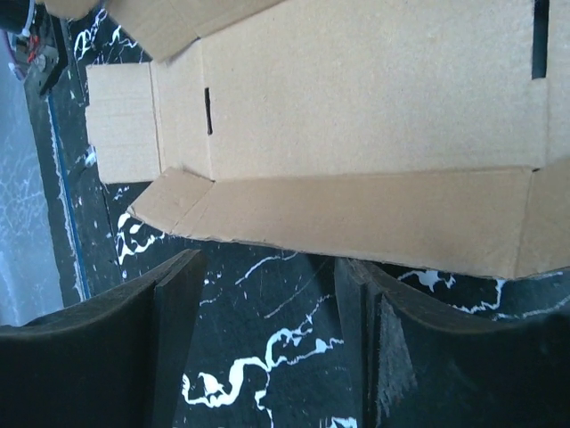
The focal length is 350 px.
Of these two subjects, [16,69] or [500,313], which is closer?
[500,313]

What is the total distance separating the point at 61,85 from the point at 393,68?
0.395m

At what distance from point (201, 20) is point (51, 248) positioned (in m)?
0.330

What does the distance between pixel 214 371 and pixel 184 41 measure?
214mm

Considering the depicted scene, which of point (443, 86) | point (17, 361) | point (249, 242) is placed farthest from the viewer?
point (249, 242)

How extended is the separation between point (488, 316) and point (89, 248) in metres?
0.345

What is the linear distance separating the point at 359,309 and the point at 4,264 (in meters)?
0.588

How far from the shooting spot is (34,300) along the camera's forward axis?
1.412ft

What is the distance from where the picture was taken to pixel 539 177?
0.116m

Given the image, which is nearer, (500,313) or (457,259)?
(457,259)

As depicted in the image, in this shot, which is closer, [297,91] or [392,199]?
[392,199]

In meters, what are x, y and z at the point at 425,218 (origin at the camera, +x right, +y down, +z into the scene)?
(0.051, 0.000, 0.127)

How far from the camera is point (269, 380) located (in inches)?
8.12

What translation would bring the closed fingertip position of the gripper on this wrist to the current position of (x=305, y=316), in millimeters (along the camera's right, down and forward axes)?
(19, 37, 42)

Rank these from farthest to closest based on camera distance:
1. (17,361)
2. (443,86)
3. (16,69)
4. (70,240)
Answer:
(16,69), (70,240), (443,86), (17,361)

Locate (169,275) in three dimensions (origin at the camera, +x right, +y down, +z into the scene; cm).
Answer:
(-3.7, 1.9, 11.3)

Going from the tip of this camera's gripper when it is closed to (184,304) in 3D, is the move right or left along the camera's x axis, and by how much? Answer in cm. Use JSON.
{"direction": "left", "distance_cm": 3.0}

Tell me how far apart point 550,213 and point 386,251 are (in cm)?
5.0

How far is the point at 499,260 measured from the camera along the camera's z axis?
10.4 cm

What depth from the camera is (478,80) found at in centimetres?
12.8

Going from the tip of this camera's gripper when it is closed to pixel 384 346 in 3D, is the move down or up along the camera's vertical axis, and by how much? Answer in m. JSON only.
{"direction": "down", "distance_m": 0.018}

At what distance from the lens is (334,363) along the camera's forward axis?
181 mm

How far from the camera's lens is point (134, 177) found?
0.808 feet

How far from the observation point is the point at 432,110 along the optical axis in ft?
0.455

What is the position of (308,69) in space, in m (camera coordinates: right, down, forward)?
(0.011, -0.072, 0.172)

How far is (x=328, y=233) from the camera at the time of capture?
14.4 cm

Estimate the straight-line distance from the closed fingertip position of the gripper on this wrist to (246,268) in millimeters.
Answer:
72
